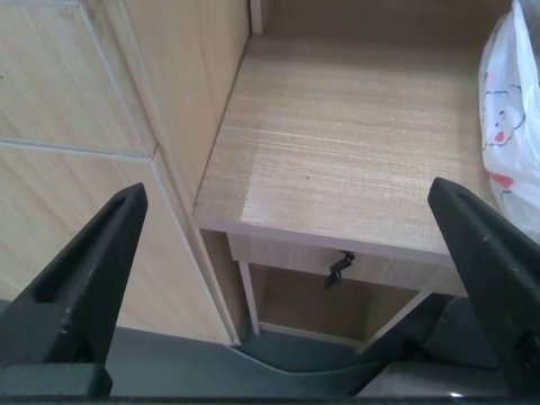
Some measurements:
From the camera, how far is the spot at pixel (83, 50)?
199 mm
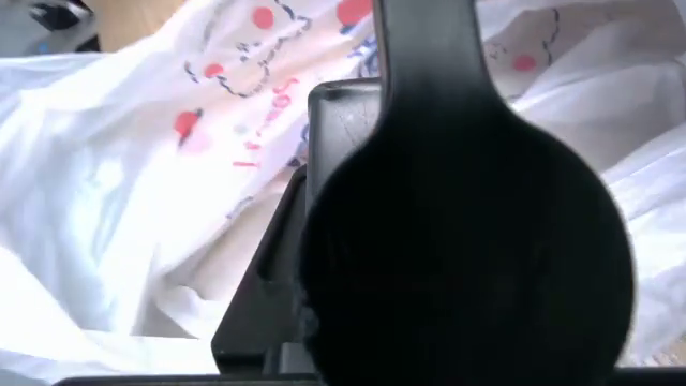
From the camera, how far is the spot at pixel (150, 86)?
184 mm
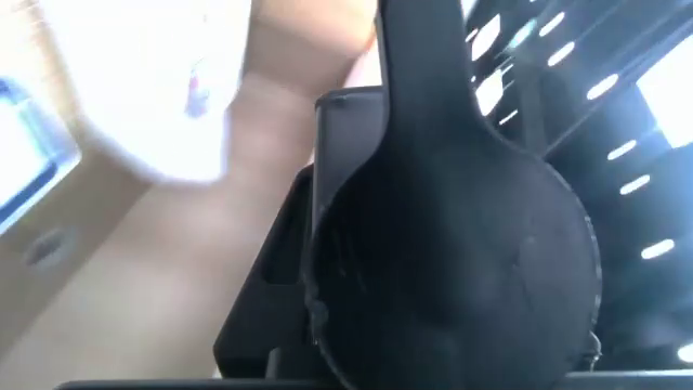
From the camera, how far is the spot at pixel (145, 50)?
366 mm
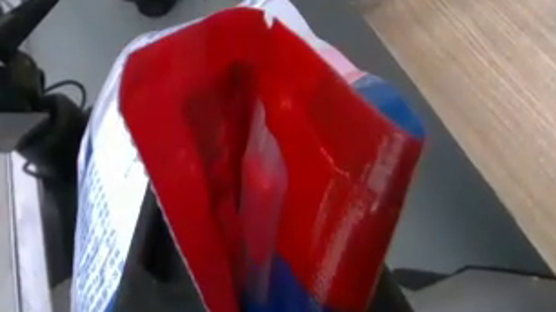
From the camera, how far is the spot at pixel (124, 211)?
118 mm
